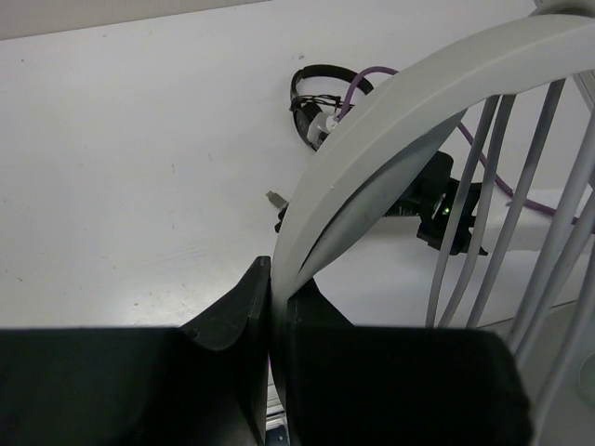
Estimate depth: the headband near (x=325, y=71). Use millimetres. about 672 millimetres
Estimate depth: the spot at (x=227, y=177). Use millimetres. about 621 millimetres
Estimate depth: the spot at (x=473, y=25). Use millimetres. about 741 millimetres
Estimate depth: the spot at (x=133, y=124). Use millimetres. about 637 millimetres
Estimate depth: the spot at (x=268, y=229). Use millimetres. about 601 millimetres
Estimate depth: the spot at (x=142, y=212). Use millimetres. about 596 millimetres
